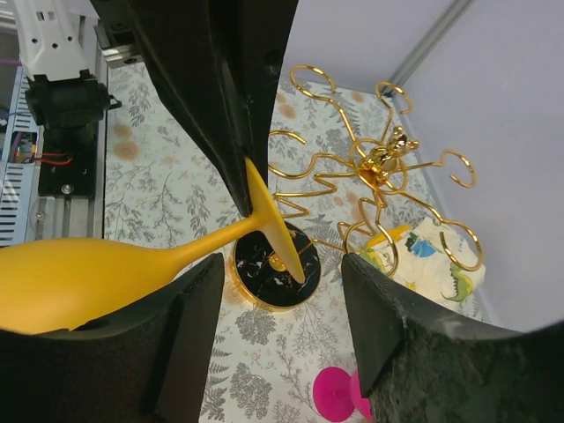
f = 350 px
Camera distance of the surface at x=444, y=181? Reply in plain English.

That's 0.838 m.

need distance the surface at x=359, y=92 to the surface at x=413, y=101
Reply in plain English.

The distance is about 0.155 m.

Quick one: the surface at x=315, y=259 nearer the lens than the surface at x=359, y=92?

Yep.

I'd like to know which is nearer the camera: the surface at x=364, y=80 or the surface at x=341, y=285. Reply in plain English.

It's the surface at x=341, y=285.

How much distance lies between the surface at x=364, y=80 and the surface at x=222, y=147, point to point? Reply in plain English.

Around 0.919 m.

